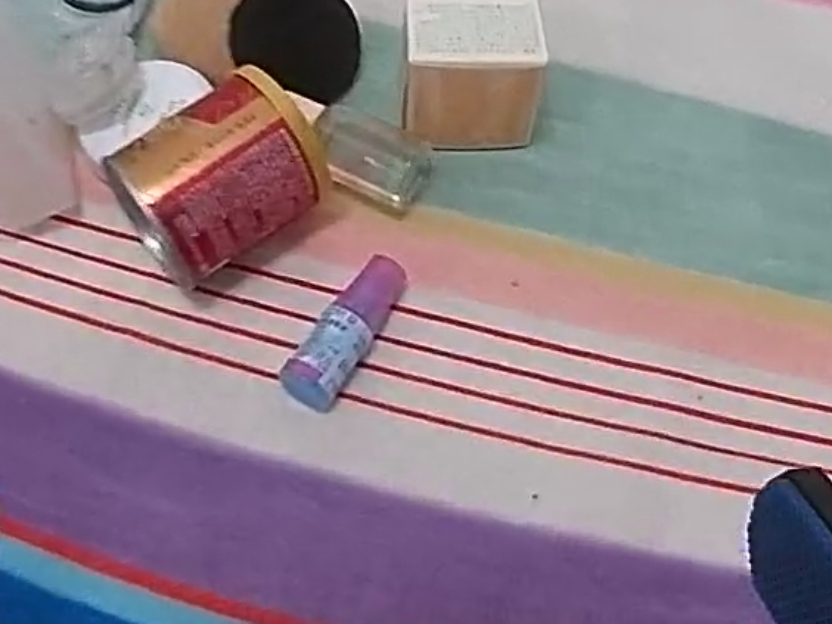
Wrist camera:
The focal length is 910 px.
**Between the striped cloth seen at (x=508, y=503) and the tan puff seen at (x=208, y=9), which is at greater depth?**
tan puff

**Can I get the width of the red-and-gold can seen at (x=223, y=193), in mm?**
67

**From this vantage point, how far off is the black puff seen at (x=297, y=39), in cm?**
36.0

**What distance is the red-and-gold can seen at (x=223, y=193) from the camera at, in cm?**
29.4

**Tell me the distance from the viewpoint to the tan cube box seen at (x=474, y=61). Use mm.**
318

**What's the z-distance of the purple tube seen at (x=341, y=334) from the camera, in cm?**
29.8

